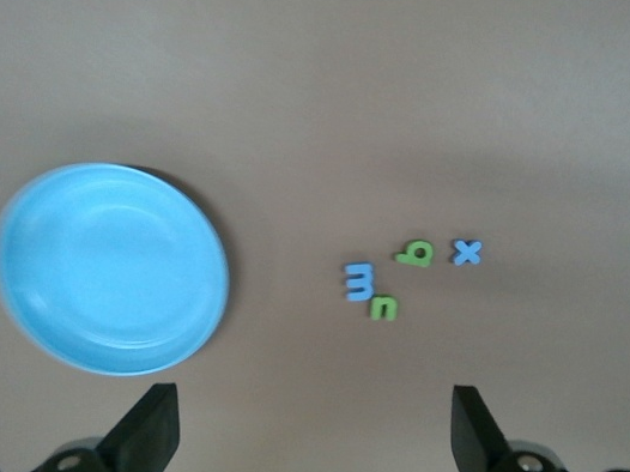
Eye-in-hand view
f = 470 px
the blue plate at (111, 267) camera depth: 44.0 centimetres
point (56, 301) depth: 44.8 centimetres
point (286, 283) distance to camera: 44.7 centimetres
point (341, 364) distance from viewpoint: 46.9 centimetres
